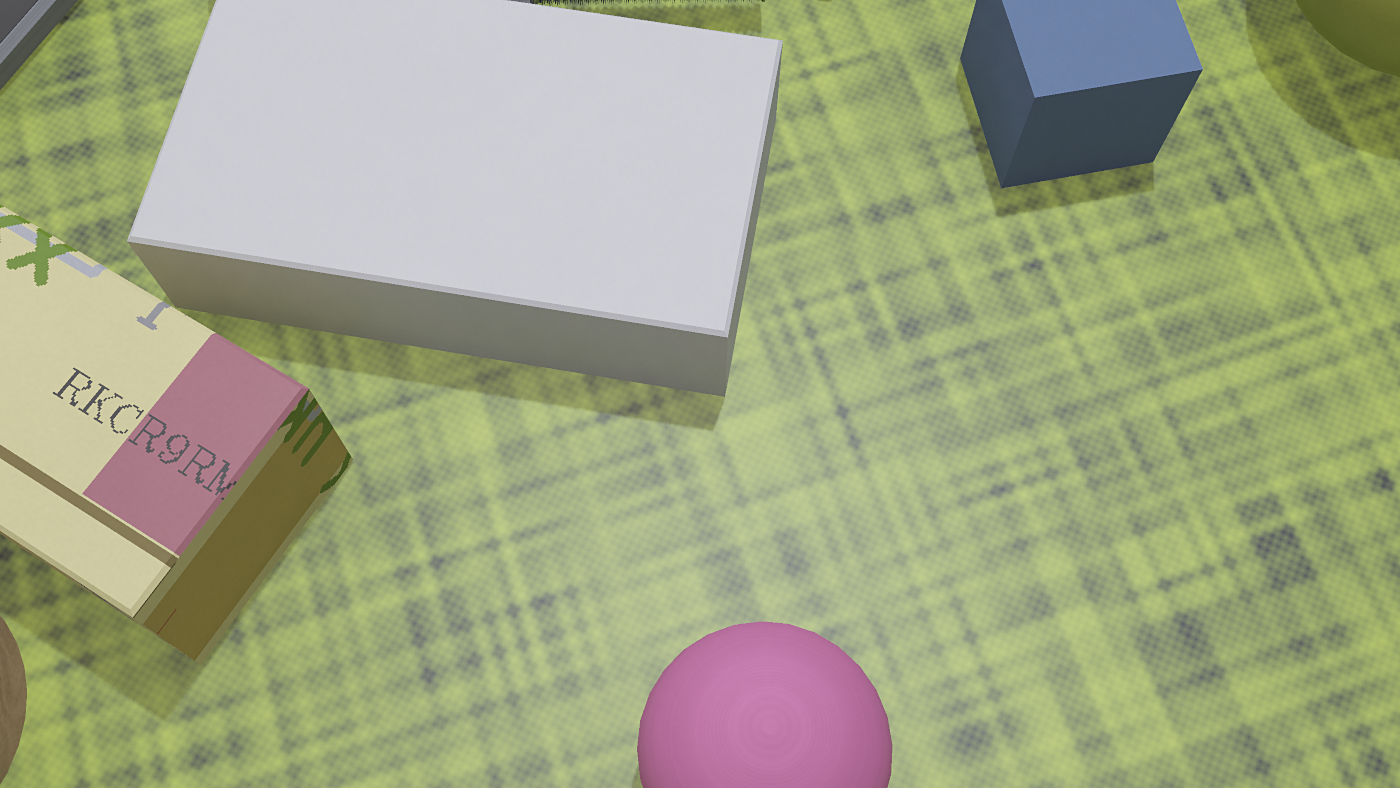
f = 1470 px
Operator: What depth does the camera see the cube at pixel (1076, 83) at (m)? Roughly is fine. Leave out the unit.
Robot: 0.27
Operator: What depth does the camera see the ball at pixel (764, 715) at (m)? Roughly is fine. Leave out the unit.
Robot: 0.22
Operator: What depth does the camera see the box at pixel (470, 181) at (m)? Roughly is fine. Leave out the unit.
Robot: 0.27
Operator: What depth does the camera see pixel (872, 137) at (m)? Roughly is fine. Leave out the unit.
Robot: 0.31
